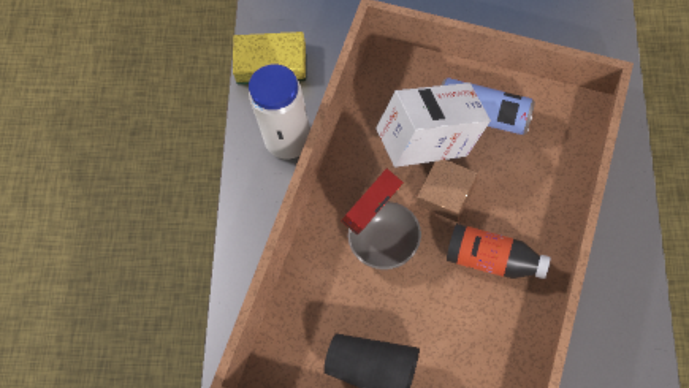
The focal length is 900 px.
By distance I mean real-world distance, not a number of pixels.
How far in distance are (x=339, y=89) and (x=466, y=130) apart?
0.647 feet

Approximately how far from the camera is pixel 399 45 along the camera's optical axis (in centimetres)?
136.1

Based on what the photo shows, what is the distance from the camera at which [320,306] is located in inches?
47.17

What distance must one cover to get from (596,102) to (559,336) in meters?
0.389

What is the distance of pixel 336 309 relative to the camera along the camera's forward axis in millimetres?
1194

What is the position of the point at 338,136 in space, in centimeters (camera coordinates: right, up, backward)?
(-0.8, 8.2, -130.3)

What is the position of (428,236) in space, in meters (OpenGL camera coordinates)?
(0.115, -0.058, -1.227)

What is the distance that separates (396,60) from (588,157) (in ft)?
1.047

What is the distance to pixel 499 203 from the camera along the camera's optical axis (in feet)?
4.066

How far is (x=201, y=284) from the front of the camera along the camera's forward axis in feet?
6.147

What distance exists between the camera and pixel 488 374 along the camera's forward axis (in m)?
1.141

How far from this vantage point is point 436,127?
1.158 m

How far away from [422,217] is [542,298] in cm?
19.8

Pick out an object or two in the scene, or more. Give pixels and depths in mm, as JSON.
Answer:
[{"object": "box", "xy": [431, 124], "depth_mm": 1158}, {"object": "sponge", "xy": [268, 53], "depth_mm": 1337}, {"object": "cup", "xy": [373, 365], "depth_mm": 1090}]

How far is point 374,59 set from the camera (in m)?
1.354
